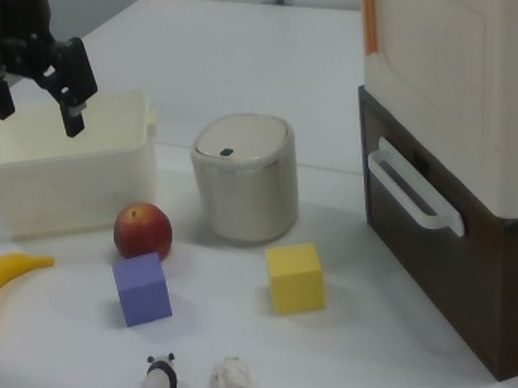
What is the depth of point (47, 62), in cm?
86.8
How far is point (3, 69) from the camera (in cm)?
89.8
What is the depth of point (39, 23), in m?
0.85
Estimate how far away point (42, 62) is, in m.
0.86
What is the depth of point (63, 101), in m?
0.88
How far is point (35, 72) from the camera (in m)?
0.87
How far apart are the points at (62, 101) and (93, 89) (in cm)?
3.3
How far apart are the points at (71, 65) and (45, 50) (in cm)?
3.0
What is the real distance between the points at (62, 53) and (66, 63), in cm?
1.1
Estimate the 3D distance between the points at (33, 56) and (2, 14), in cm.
5.5
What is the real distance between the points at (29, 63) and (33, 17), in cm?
4.8
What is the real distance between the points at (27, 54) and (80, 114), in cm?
7.7
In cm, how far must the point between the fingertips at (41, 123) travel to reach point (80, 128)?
5.7
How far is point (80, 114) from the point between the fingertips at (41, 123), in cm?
6.1
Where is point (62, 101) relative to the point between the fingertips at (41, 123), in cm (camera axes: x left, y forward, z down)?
-3.3, -5.7, -1.6
